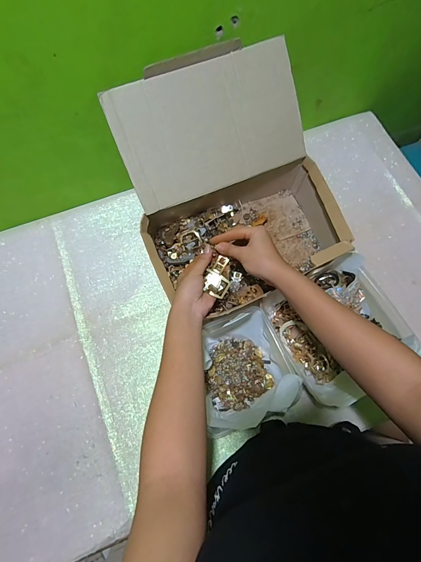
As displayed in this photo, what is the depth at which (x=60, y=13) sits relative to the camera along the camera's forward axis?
0.379m

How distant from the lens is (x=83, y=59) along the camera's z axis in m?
0.423

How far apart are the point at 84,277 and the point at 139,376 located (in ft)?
0.742

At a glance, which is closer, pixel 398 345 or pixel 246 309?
pixel 398 345

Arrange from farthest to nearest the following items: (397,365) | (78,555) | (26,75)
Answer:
(78,555) → (26,75) → (397,365)

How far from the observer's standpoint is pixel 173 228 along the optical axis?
59.4 centimetres

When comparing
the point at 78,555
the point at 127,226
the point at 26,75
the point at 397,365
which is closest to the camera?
the point at 397,365

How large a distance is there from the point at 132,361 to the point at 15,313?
252 millimetres

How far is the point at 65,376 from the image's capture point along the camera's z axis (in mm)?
545

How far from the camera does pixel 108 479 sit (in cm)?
48.8

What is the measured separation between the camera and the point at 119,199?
0.670 metres

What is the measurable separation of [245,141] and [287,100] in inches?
3.86

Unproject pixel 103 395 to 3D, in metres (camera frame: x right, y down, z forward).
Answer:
(-0.186, 0.199, 0.529)

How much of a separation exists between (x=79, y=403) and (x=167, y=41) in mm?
591

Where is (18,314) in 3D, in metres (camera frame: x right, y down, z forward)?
(-0.370, 0.064, 0.587)

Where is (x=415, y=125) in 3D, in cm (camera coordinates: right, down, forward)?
(57.5, -43.5, 85.4)

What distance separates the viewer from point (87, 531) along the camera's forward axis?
46.3 cm

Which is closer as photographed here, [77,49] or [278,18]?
[77,49]

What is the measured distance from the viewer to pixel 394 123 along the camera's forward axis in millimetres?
799

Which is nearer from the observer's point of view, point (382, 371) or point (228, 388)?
point (382, 371)

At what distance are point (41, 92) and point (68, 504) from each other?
622 mm

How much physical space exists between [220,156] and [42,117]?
0.287 m

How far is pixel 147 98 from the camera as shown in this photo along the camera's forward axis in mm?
478
